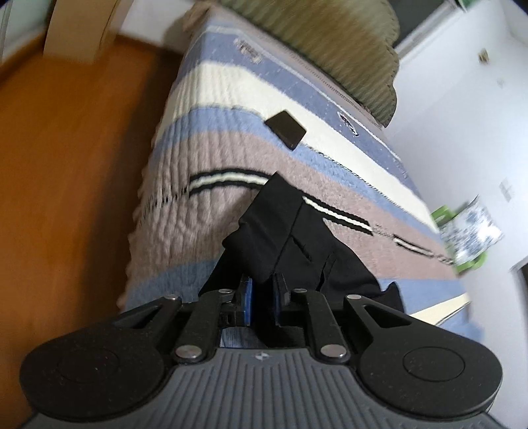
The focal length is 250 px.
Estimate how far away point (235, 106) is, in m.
0.413
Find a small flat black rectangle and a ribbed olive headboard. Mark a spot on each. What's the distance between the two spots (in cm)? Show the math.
Small flat black rectangle: pixel (285, 129), depth ~ 47.5 cm
Ribbed olive headboard: pixel (330, 46), depth ~ 137.1 cm
Offset in the image plane ~ 111.5 cm
Depth offset = 137.1 - 47.5 = 89.6 cm
Distance = sqrt(offset in the image plane**2 + depth offset**2) = sqrt(111.5**2 + 89.6**2) = 143.0 cm
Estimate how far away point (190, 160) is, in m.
0.316
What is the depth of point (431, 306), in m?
0.552
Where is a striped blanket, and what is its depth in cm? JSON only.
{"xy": [211, 205], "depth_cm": 26.3}
